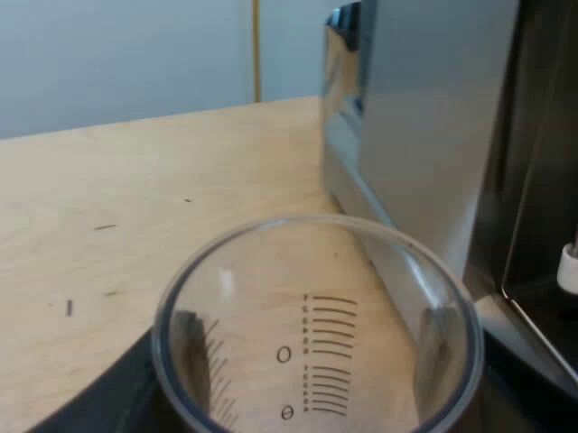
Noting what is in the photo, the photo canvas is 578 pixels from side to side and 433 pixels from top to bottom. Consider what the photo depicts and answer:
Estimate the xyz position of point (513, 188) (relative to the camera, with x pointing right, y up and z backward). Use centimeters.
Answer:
(7.6, 1.5, -19.4)

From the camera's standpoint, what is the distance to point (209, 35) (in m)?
0.880

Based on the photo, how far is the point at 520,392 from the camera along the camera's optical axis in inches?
3.23

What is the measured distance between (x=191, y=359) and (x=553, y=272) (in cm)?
17.3

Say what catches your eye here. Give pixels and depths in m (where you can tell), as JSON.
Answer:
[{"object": "clear round measuring glass", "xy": [315, 307]}, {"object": "pale wooden table", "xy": [135, 198], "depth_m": 0.373}, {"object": "brushed-steel espresso machine", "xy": [424, 126], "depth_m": 0.225}, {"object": "plain light wall", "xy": [117, 54], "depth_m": 0.854}]

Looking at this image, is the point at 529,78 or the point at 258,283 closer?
the point at 258,283

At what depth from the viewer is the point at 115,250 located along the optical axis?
333 millimetres

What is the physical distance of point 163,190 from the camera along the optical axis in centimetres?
38.0

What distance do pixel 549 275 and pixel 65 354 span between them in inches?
8.94

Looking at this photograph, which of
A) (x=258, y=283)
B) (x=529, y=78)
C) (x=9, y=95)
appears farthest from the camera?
(x=9, y=95)

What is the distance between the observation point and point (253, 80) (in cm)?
94.9

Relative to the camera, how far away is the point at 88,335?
0.929ft

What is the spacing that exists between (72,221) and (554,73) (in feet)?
0.965

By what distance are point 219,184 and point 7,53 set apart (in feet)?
1.974

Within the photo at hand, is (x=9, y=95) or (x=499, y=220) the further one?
(x=9, y=95)

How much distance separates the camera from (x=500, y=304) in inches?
8.72

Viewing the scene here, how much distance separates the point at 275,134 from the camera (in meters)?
0.437

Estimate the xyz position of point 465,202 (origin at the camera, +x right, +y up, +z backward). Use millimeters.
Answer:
(63, 10, -204)
